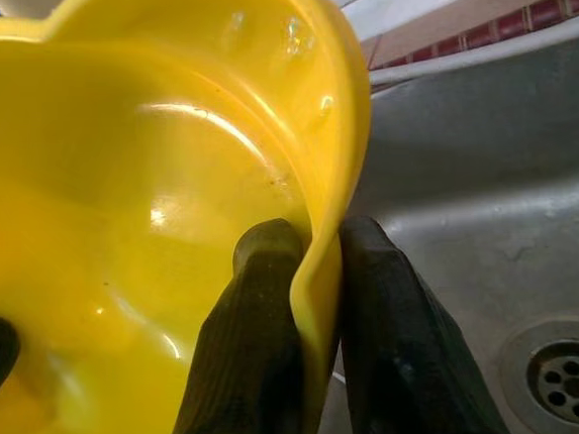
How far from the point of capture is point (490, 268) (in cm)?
32.9

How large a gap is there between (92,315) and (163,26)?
9.8cm

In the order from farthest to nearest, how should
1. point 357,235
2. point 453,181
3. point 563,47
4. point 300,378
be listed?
point 453,181 > point 563,47 > point 357,235 > point 300,378

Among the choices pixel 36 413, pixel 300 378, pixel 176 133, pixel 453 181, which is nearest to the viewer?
pixel 300 378

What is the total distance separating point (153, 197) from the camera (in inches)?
4.55

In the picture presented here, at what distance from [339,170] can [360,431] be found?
0.04 m

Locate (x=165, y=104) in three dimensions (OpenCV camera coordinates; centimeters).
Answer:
(-3.2, -2.9, 10.2)

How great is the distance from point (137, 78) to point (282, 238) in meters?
0.05

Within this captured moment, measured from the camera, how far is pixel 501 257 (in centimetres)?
32.8

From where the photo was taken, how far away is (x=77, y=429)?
0.13m

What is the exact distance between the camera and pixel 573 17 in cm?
22.9

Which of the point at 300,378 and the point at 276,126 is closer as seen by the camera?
the point at 300,378

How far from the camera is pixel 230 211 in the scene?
10.9 centimetres

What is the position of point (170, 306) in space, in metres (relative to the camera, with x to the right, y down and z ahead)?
(-0.037, 0.028, 0.125)

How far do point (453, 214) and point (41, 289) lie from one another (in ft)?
1.05

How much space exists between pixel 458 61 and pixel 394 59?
56 mm

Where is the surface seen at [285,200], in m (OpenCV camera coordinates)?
(-0.001, -0.004, 0.100)

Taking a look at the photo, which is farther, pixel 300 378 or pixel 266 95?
pixel 266 95

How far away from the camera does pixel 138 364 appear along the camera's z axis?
0.13 m

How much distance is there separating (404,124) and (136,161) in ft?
0.81

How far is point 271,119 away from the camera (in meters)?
0.09

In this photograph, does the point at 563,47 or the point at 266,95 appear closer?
the point at 266,95

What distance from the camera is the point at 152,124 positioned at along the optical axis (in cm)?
10.6
